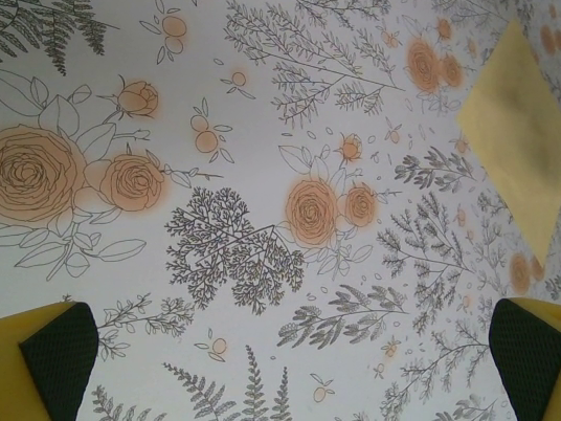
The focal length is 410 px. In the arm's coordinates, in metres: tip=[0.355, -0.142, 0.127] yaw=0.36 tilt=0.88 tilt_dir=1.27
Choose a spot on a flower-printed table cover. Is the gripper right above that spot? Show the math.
Flower-printed table cover: at (207, 143)
Where the gripper would land: (140, 289)
Gap right in the picture: about 0.030 m
Gap up in the picture: about 0.071 m
Picture right, in the arm's axes = (cos(yaw), sin(yaw)) = (cos(0.36), sin(0.36)) = (0.936, 0.352)
Picture up, in the arm's axes = (-sin(yaw), cos(yaw)) = (-0.352, 0.936)
Move = gap right * picture right + gap up * picture up = 0.030 * (0.936, 0.352) + 0.071 * (-0.352, 0.936) = (0.003, 0.077) m
New position = tip + move = (0.355, -0.142) + (0.003, 0.077) = (0.358, -0.065) m
Distance to move = sqrt(0.003^2 + 0.077^2) = 0.077 m
Lined up (within 0.02 m)? 0.077 >= 0.02, so no
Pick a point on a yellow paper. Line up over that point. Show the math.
Yellow paper: at (512, 122)
Where the gripper would land: (140, 289)
Gap right in the picture: about 0.368 m
Gap up in the picture: about 0.146 m
Picture right, in the arm's axes = (cos(yaw), sin(yaw)) = (cos(0.36), sin(0.36)) = (0.936, 0.352)
Picture up, in the arm's axes = (-sin(yaw), cos(yaw)) = (-0.352, 0.936)
Move = gap right * picture right + gap up * picture up = 0.368 * (0.936, 0.352) + 0.146 * (-0.352, 0.936) = (0.293, 0.266) m
New position = tip + move = (0.355, -0.142) + (0.293, 0.266) = (0.648, 0.124) m
Distance to move = sqrt(0.293^2 + 0.266^2) = 0.396 m
Already lined up (within 0.02 m)? 0.396 >= 0.02, so no
